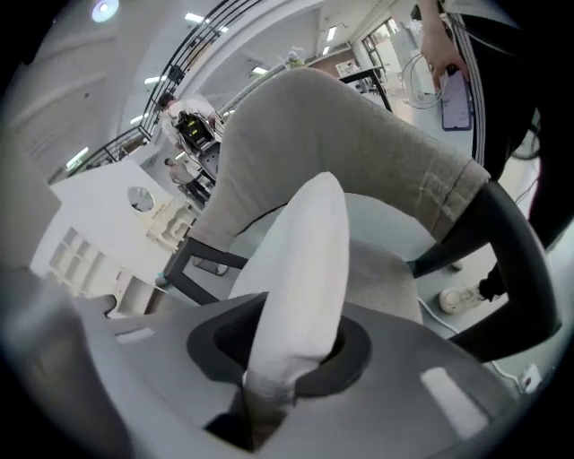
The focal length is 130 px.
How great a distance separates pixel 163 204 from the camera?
215.3 centimetres

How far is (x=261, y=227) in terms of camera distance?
1.304 metres

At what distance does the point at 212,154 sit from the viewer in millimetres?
1114

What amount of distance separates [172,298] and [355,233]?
2.216 meters

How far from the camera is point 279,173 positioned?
0.981 feet

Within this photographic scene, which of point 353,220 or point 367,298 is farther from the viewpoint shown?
point 353,220

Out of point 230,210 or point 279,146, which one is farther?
point 230,210

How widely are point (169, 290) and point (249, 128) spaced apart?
7.873 ft

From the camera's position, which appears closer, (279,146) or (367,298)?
(367,298)

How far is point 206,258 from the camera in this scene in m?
0.315

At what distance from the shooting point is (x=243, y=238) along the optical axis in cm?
133.6

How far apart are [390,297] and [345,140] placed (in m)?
0.260

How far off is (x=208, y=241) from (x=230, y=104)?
12.849ft

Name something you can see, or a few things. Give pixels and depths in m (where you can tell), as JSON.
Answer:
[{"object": "cushion", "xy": [300, 269]}, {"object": "grey seat", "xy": [386, 279], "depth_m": 0.194}]

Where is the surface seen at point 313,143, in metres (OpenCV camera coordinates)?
(0.054, -0.152, 0.227)

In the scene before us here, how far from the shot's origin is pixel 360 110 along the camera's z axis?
13.1cm

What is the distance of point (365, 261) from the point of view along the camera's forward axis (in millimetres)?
235

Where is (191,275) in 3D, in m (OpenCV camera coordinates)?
(-1.161, 0.625, 1.447)
